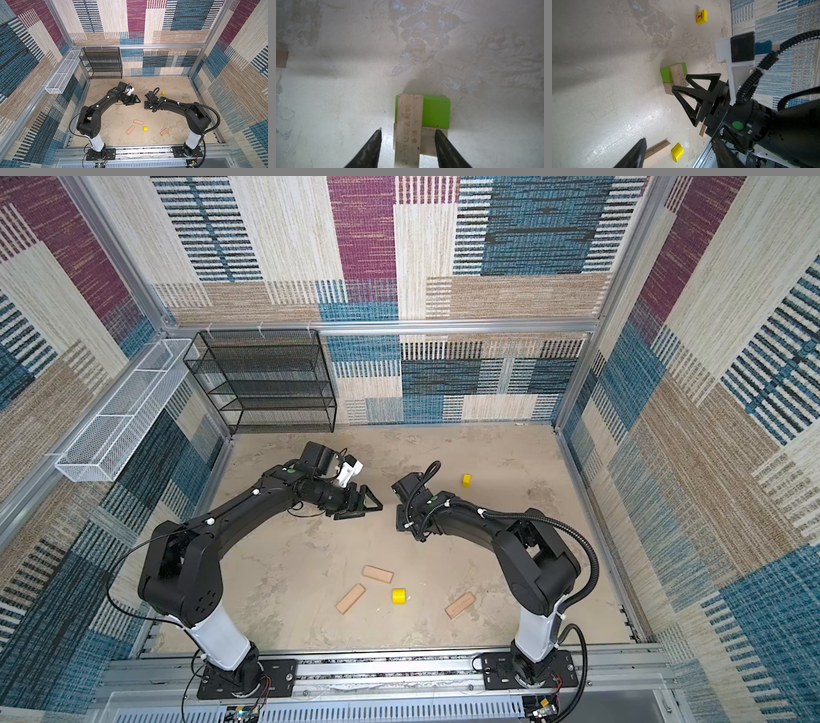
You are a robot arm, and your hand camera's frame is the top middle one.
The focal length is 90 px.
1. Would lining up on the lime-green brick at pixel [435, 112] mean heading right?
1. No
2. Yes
2. Yes
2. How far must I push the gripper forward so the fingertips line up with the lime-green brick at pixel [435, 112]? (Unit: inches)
0.6in
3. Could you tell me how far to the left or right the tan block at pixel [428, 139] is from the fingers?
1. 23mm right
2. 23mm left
1. 23mm right
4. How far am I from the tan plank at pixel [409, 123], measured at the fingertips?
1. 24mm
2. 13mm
2. 13mm
